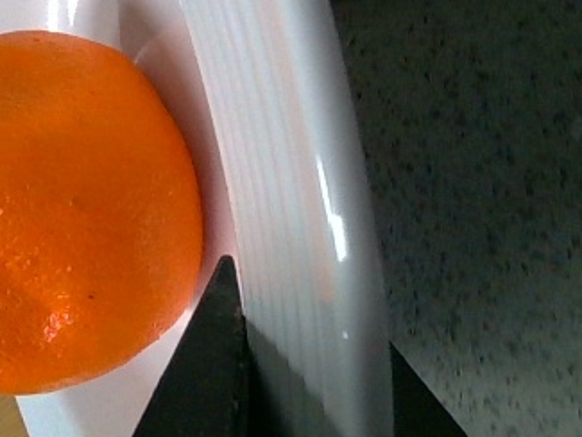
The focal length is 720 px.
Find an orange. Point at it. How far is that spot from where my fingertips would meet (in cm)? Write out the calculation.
Where the fingertips would meet: at (248, 274), depth ≈ 10.0 cm
Orange: at (45, 194), depth ≈ 12.6 cm
Forward = object depth − fingertip depth = 12.6 − 10.0 = 2.6 cm
Right of the fingertips ≈ -3.4 cm
Down from the fingertips ≈ -0.8 cm
Total distance = √(forward² + right² + down²) = √(2.6² + (-3.4)² + (-0.8)²) = 4.4 cm
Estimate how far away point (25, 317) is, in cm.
12.5
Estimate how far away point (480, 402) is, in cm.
18.4
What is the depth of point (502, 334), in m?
0.176
